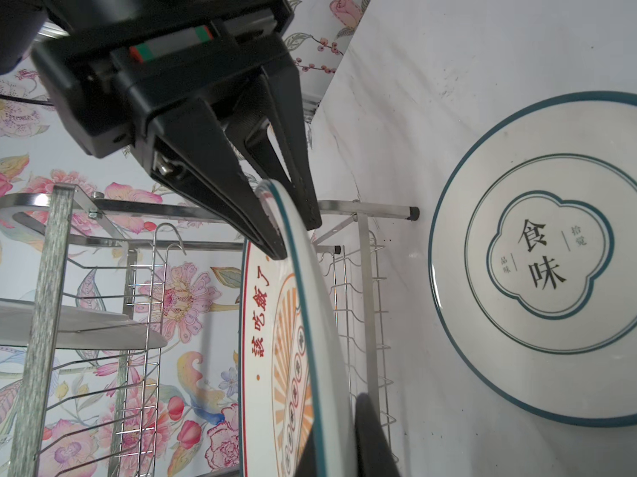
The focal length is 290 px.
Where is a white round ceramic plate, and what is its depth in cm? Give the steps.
Pixel: (593, 254)
Endpoints: (594, 92), (594, 425)
Size in the image = 425 − 92 = 333 px
True size ≈ 20.1 cm
Distance from the camera = focal length × true size ÷ size in the image = 290 × 20.1 ÷ 333 = 17.5 cm
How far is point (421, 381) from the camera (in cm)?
33.1
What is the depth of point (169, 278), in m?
0.587
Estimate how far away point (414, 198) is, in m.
0.357
